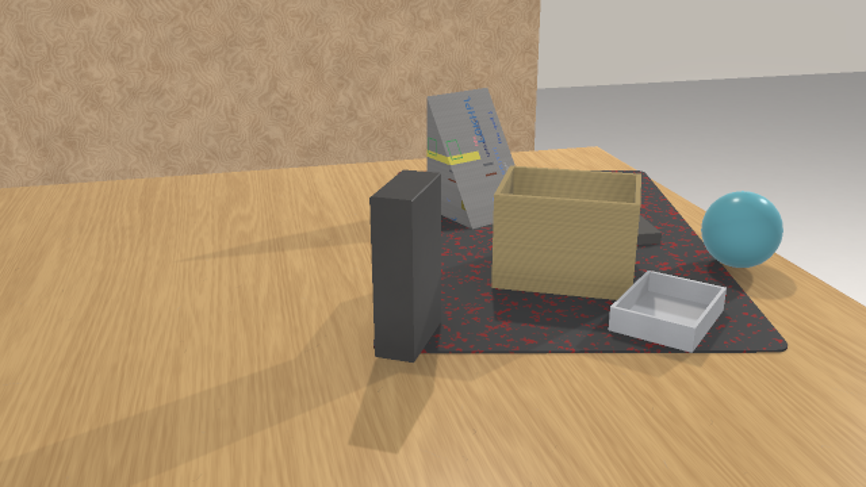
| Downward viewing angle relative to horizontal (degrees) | 22° |
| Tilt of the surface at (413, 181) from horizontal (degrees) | 0° |
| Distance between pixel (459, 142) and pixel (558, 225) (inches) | 8.9 inches |
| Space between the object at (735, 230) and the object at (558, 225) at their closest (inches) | 2.3 inches |
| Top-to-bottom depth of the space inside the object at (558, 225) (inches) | 3.2 inches |
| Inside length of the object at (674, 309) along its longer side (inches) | 3.1 inches |
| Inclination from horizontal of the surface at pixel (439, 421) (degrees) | 0° |
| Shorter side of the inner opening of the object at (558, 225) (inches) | 3.2 inches |
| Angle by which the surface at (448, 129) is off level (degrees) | 57° |
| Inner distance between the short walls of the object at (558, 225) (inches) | 4.4 inches |
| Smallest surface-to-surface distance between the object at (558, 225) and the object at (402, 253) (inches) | 3.1 inches |
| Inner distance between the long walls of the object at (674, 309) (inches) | 2.4 inches |
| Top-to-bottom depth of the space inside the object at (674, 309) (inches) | 0.7 inches |
